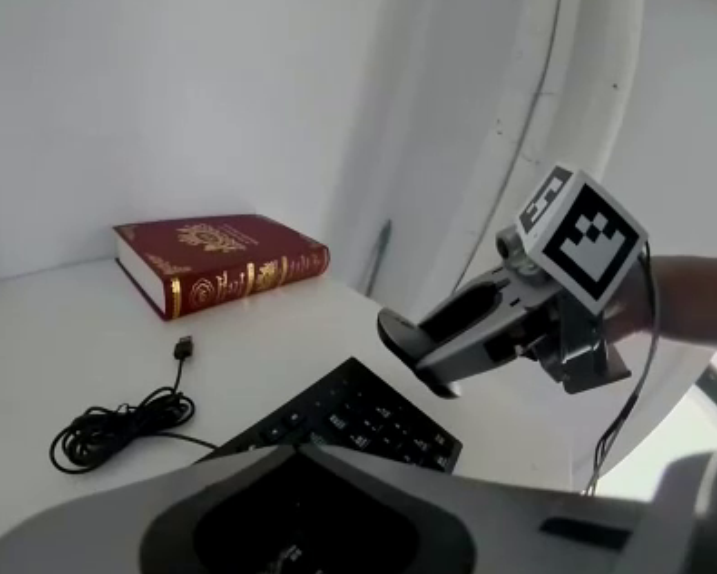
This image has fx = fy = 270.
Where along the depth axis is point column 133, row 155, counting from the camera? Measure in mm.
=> 256 millimeters
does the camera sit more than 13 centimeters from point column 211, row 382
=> Yes
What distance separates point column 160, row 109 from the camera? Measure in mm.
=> 260 millimeters
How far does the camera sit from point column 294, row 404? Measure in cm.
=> 18.5 centimeters
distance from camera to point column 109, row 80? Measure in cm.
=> 19.0 centimeters
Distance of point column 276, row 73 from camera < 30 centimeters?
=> No
